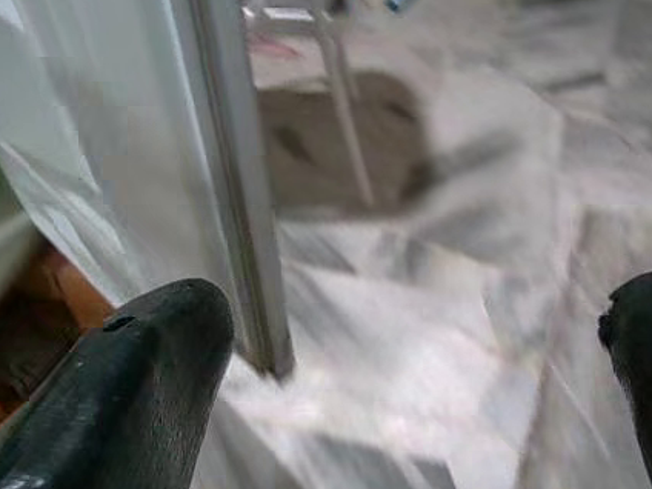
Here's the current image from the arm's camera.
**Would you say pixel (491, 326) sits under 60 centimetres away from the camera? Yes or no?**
no

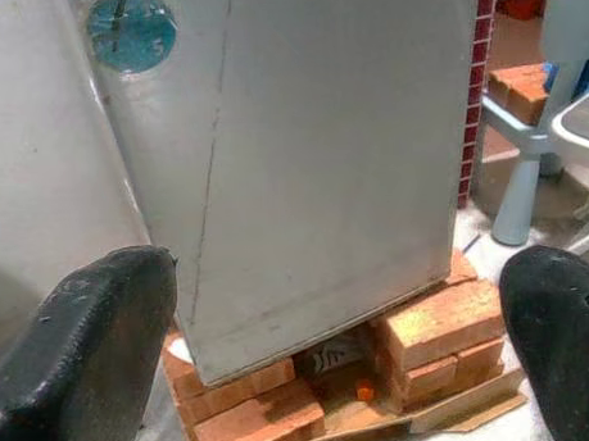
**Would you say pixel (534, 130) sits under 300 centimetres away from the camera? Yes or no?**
yes

